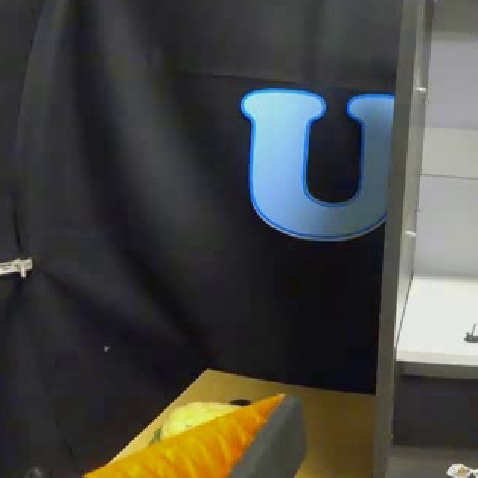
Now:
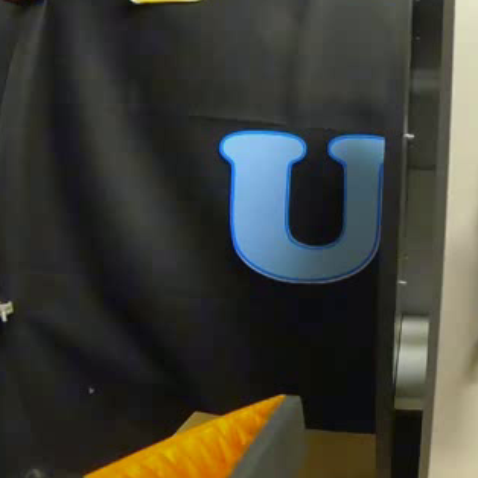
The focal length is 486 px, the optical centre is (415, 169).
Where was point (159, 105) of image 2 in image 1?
[182, 66]
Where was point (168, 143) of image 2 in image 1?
[191, 103]
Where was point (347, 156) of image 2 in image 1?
[365, 114]
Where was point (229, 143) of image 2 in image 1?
[249, 102]
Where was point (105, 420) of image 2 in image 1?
[119, 376]
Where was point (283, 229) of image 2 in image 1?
[301, 186]
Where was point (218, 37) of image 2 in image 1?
[241, 0]
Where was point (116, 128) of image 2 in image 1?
[140, 88]
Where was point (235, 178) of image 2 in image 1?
[255, 136]
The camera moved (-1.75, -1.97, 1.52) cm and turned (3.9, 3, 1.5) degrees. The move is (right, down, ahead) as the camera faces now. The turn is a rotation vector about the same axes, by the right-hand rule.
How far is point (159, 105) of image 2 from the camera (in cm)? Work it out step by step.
Match in image 1: (182, 66)
Lens distortion: too large to triangulate
Estimated depth ~ 80.2 cm
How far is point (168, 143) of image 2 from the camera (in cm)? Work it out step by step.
Match in image 1: (191, 103)
Lens distortion: too large to triangulate
Estimated depth ~ 80.1 cm
